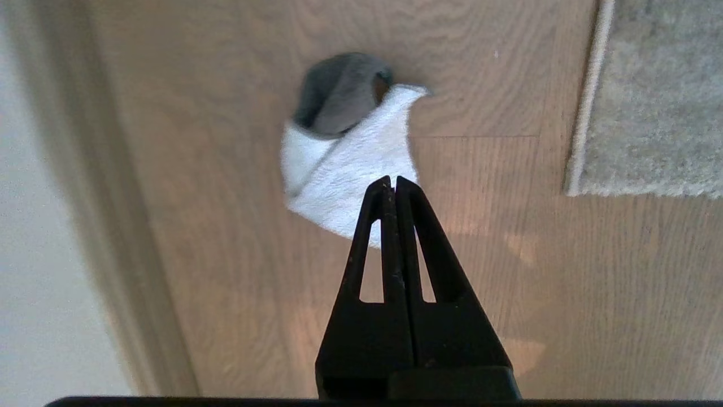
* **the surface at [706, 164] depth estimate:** 303 millimetres
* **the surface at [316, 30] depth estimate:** 287 millimetres
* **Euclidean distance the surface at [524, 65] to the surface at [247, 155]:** 244 millimetres
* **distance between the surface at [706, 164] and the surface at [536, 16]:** 191 millimetres
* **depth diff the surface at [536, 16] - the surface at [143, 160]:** -68 millimetres
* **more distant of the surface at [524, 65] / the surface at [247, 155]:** The surface at [247, 155]
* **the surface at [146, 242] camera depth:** 365 millimetres
